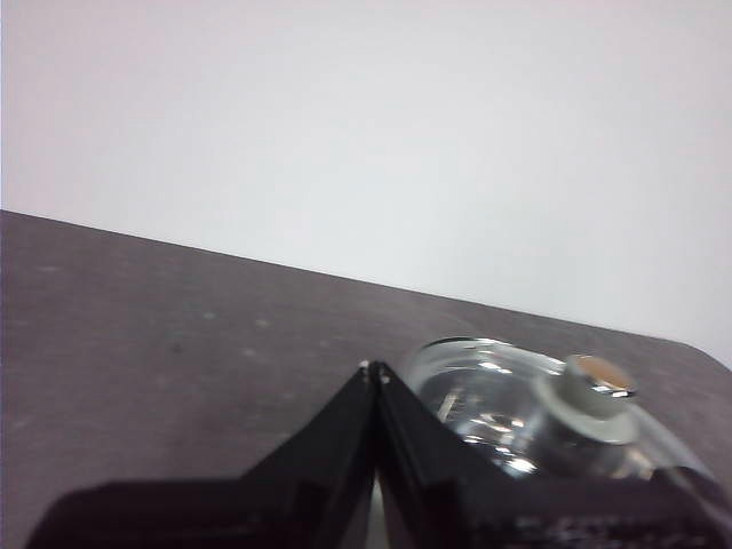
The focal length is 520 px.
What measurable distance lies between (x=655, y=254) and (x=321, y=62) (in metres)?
0.716

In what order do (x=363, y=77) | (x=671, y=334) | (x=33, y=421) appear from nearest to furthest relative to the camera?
(x=33, y=421), (x=363, y=77), (x=671, y=334)

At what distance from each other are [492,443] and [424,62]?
0.533 m

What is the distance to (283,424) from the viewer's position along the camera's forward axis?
19.13 inches

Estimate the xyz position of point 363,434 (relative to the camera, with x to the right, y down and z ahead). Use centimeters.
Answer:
(-0.2, 3.1, 10.1)

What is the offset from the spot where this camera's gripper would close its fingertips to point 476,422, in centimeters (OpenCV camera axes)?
(8.4, 9.5, 29.7)

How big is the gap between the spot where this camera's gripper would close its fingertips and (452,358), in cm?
29.9

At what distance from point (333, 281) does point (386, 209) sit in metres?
0.143

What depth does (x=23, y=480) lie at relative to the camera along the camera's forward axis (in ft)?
1.157

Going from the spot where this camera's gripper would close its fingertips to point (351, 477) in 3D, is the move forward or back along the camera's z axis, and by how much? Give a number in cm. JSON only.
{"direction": "back", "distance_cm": 4.3}

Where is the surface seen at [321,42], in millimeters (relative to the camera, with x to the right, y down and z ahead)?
(-70, -307, 688)

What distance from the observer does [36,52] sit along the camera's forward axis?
624mm

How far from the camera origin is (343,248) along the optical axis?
0.837 metres

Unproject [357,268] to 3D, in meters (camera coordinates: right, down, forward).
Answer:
(-0.029, -0.012, 0.859)

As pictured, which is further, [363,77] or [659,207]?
[659,207]

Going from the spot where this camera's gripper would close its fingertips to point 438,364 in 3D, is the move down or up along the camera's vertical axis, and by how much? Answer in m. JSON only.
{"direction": "down", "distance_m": 0.044}

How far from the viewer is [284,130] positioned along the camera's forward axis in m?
0.730

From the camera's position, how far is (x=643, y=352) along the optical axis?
0.986m

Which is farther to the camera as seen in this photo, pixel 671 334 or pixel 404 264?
pixel 671 334

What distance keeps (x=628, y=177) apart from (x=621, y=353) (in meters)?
0.313

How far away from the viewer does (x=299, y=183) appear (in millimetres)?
770

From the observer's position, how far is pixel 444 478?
0.253 feet

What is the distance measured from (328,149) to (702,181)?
673 mm

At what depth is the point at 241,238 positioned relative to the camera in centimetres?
79.1

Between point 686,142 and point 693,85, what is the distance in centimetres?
9.6

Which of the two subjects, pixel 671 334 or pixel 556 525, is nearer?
pixel 556 525

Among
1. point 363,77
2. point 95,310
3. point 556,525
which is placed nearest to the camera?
point 556,525
